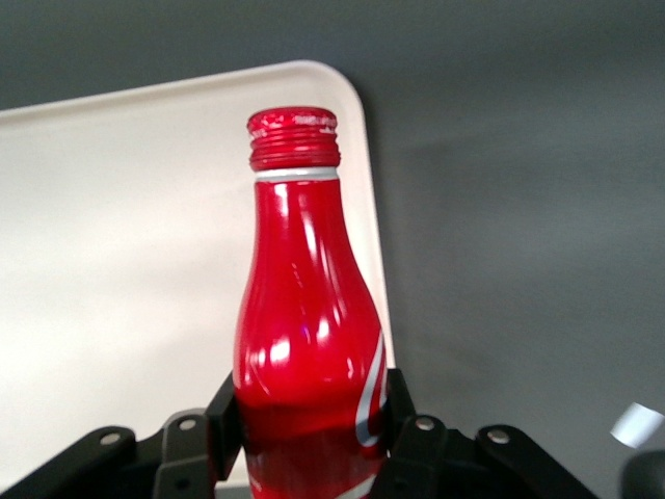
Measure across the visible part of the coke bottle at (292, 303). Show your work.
Actual span ≈ 4.3 cm
Endpoints: (242, 303), (373, 303)
Apparent span = 373 - 242 = 131 px
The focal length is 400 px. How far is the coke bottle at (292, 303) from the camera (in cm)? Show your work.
Depth = focal length · actual span / apparent span = 400 · 4.3 / 131 = 13.1 cm
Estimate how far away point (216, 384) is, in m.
0.280
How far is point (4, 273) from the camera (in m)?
0.273
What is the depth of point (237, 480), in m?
0.294
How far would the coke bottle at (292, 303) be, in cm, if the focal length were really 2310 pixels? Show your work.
Depth = focal length · actual span / apparent span = 2310 · 4.3 / 131 = 75.8 cm
